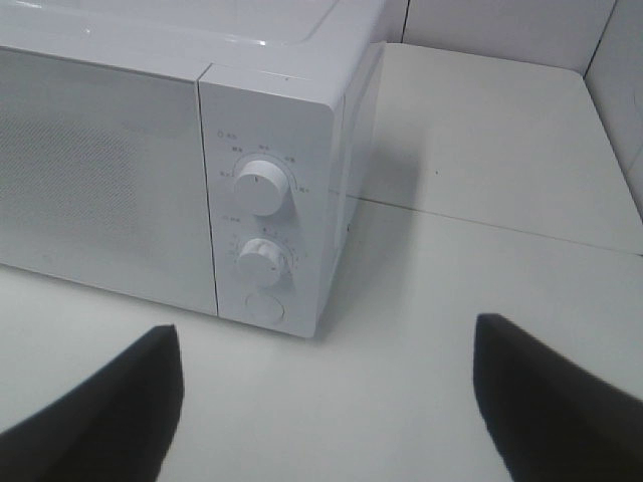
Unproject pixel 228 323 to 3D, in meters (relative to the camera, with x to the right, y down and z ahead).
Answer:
(-0.090, 0.098, 0.485)

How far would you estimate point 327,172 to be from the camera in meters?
0.345

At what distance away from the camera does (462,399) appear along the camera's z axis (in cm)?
44.3

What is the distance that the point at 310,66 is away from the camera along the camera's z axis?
0.355 metres

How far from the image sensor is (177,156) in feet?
1.208

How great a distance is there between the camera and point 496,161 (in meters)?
0.748

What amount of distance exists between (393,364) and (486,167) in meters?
0.384

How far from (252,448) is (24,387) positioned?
199 millimetres

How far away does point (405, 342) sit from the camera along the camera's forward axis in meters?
0.483

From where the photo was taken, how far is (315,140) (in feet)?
1.093

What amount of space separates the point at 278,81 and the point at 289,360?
0.829ft

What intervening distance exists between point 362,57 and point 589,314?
0.361 meters

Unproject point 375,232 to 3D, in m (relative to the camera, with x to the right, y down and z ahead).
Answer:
(0.064, 0.012, 0.604)

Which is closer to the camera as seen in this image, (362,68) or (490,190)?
(362,68)

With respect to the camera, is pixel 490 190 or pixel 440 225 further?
pixel 490 190

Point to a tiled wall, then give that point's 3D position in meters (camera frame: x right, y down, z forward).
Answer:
[502,30], at (0.366, -0.388, 1.026)

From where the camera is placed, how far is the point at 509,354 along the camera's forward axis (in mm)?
101

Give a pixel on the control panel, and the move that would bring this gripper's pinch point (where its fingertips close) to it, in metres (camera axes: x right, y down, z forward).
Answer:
(263, 231), offset (-0.046, -0.024, 0.271)

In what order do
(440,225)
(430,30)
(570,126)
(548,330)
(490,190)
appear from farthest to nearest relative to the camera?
(430,30)
(570,126)
(490,190)
(440,225)
(548,330)
